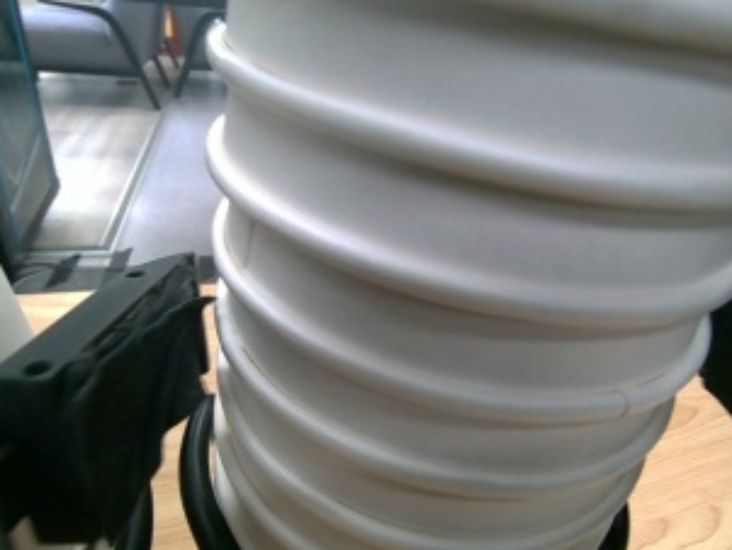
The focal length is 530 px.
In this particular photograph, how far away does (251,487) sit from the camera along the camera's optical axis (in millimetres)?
76

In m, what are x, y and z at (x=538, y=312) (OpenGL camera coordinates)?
(0.016, -0.003, -0.048)

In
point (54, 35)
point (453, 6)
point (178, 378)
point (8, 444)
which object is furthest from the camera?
point (54, 35)

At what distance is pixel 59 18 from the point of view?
271.2cm

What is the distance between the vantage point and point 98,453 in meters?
0.067

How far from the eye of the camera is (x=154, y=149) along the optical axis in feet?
8.070

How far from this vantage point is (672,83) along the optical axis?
0.041 m

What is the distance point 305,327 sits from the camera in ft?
0.187

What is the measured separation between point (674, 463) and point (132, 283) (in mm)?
313

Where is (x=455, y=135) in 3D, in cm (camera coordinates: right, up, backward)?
(0.7, 1.2, -4.3)

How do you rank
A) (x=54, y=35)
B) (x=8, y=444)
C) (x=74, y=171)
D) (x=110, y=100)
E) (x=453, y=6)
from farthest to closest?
(x=110, y=100), (x=54, y=35), (x=74, y=171), (x=8, y=444), (x=453, y=6)

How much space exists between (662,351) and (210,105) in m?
3.350

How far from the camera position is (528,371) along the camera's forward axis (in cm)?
5.3

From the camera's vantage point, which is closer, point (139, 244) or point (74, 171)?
point (139, 244)

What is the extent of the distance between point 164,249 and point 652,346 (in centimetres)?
178.8

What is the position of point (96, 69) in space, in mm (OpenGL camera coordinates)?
(-1404, 1074, -2815)

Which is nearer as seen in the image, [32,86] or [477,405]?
[477,405]

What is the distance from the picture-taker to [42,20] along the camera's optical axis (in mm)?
2654

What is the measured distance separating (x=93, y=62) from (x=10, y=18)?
1388 millimetres

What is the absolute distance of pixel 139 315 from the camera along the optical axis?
7.8 centimetres

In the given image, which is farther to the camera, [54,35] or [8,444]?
[54,35]

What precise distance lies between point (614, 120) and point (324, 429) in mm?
44
